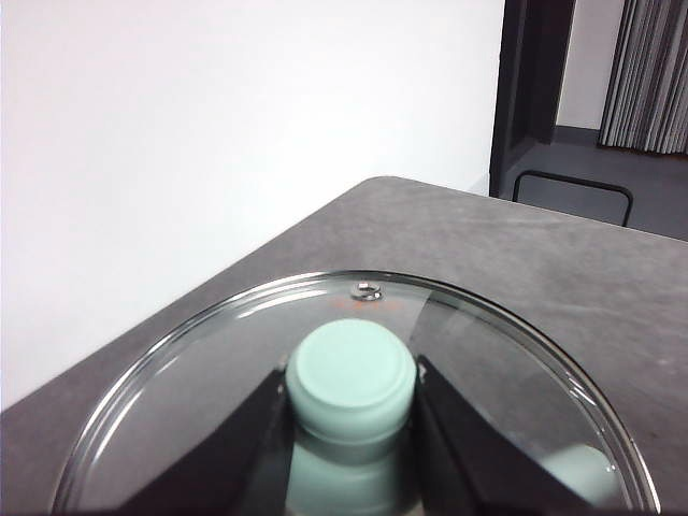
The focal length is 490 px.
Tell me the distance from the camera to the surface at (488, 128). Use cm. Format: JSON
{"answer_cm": 135.4}
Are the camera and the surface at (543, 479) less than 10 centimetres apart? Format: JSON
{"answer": true}
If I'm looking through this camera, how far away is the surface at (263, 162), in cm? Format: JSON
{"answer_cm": 68.8}
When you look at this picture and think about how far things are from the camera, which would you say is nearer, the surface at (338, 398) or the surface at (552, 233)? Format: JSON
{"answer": "surface at (338, 398)"}
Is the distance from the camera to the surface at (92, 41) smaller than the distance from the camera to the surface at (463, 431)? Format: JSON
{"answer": false}
